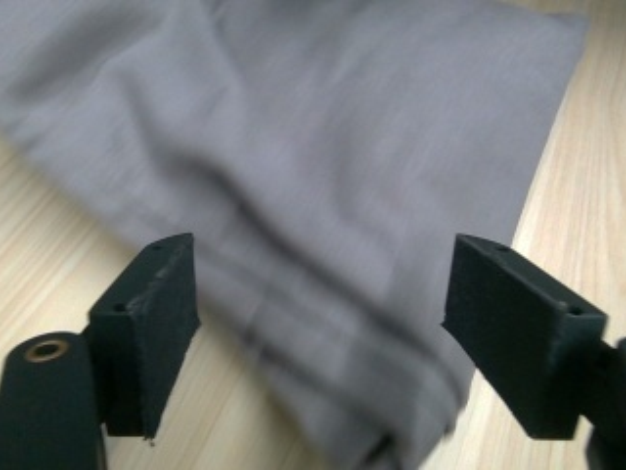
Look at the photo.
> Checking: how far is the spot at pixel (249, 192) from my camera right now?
roughly 16 cm
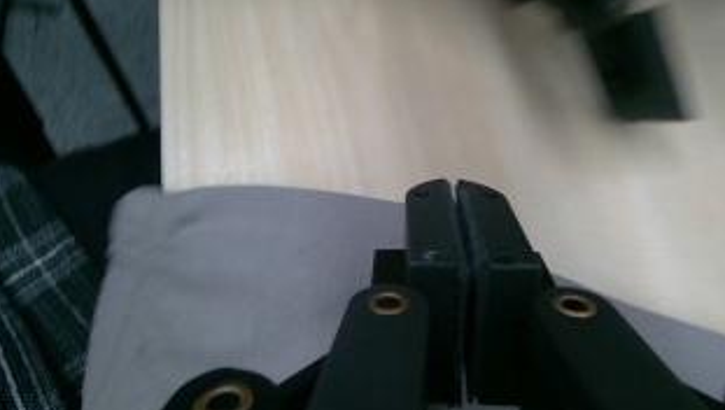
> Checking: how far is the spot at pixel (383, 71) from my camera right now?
roughly 17 cm
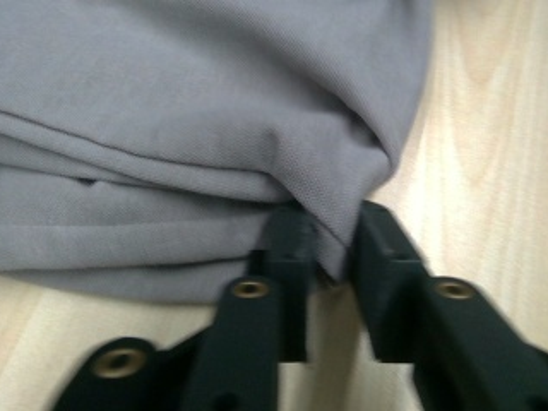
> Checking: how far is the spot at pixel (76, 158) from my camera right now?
roughly 10 cm
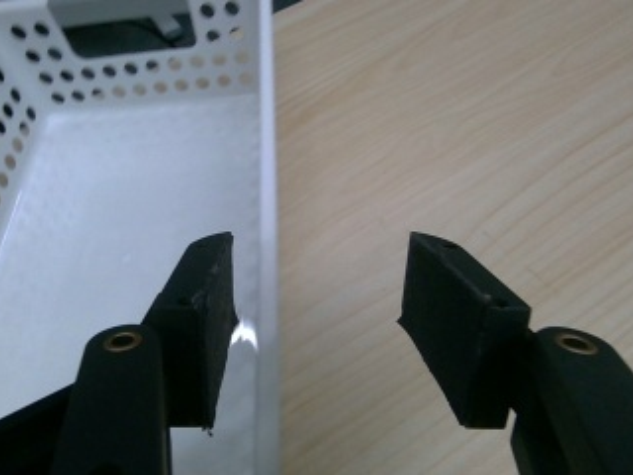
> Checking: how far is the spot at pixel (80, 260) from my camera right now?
roughly 22 cm
